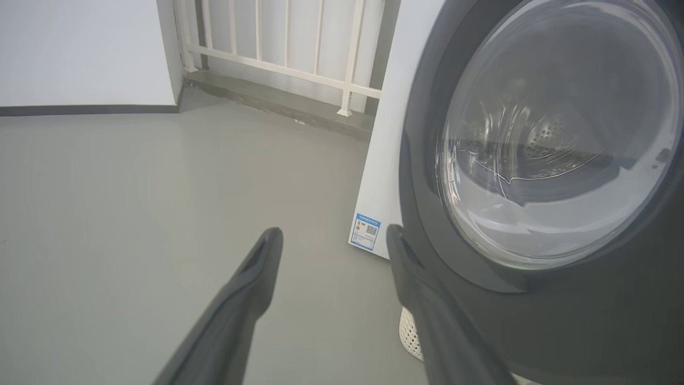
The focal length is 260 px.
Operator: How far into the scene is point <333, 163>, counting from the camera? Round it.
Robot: 115 centimetres
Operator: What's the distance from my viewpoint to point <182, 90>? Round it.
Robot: 149 centimetres
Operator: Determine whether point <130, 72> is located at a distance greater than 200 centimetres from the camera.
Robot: no
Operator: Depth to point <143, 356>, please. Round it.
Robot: 47 centimetres
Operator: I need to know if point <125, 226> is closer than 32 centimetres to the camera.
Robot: no
